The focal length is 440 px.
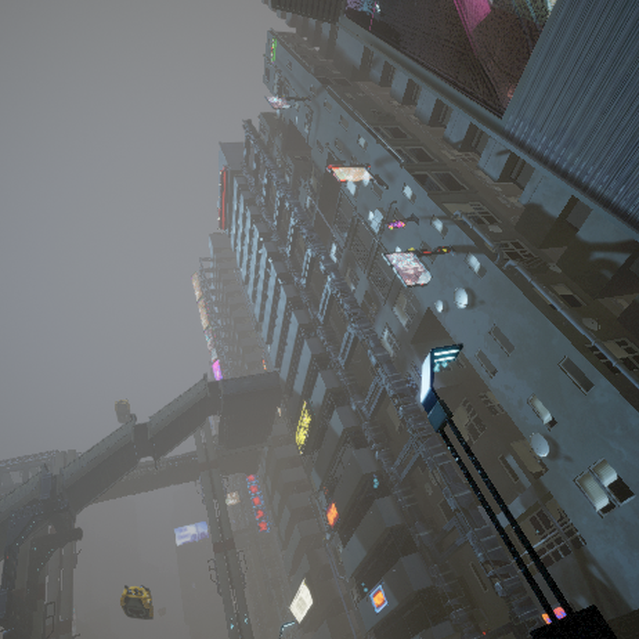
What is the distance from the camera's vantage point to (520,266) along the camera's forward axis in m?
17.6

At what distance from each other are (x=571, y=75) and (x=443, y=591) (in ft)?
69.8

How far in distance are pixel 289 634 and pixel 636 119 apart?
8059 centimetres

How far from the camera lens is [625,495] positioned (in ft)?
49.3

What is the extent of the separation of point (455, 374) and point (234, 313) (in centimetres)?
4885

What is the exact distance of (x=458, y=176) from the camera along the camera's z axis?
24025 mm

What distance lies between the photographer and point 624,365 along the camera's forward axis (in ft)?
47.7

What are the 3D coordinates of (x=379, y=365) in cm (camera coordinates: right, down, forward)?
(313, 247, 2416)

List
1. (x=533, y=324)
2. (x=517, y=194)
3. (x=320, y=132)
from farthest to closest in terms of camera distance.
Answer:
(x=320, y=132)
(x=517, y=194)
(x=533, y=324)

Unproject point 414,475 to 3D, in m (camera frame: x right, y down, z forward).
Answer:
(5.39, 9.03, 26.49)

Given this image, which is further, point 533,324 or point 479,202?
point 479,202

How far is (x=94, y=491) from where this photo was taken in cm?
3490

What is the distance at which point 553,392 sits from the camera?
16.8 m

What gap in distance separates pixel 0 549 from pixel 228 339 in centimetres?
4651

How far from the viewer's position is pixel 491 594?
21523 millimetres

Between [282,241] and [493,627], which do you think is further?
[282,241]

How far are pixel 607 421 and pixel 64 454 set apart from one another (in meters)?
52.4

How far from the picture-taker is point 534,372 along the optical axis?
1750 cm

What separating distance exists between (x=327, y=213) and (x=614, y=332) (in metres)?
23.2

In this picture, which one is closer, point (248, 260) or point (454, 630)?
point (454, 630)

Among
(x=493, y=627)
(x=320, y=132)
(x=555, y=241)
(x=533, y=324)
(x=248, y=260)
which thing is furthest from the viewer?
(x=248, y=260)

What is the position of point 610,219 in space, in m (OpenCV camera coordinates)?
(7.71, -2.69, 12.37)

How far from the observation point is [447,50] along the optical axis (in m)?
31.6
